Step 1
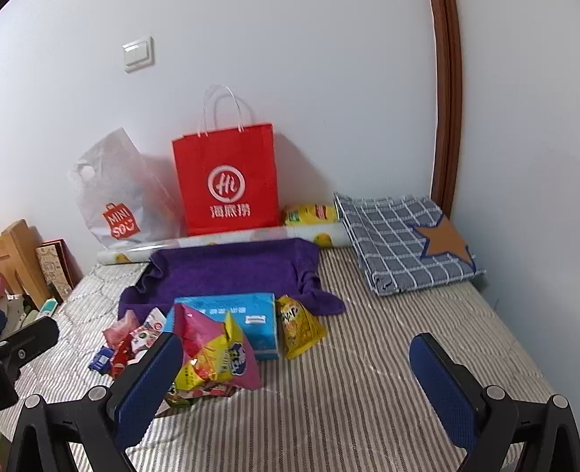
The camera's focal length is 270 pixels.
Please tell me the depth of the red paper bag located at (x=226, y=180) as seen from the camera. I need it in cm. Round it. 59 centimetres
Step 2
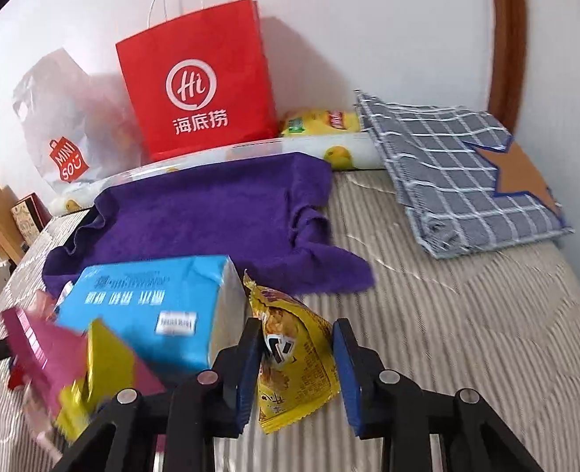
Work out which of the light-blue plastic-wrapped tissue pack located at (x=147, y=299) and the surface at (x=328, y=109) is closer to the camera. the light-blue plastic-wrapped tissue pack located at (x=147, y=299)
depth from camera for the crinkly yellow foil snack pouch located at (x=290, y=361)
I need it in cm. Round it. 11 centimetres
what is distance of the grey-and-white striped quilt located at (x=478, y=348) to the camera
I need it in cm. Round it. 16 centimetres
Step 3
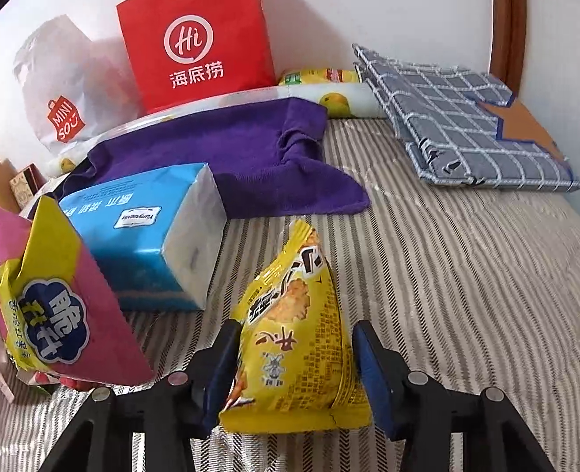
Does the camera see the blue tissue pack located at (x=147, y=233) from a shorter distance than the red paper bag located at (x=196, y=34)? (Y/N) Y
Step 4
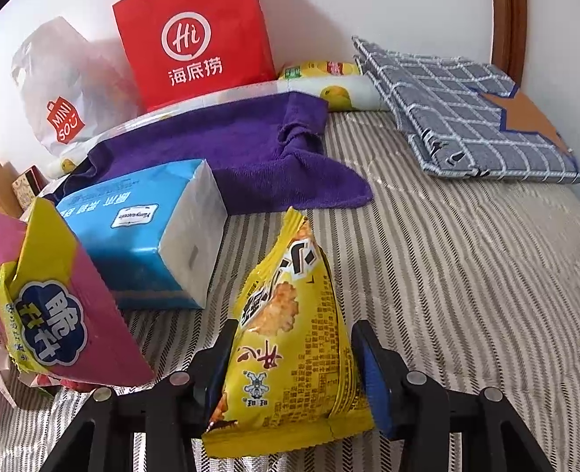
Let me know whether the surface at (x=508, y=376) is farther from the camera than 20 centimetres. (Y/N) N
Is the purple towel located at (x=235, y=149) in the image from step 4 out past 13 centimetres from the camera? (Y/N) Y
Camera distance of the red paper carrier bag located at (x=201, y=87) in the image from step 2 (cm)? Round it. 35 centimetres
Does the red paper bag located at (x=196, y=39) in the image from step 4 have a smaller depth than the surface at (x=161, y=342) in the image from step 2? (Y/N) N
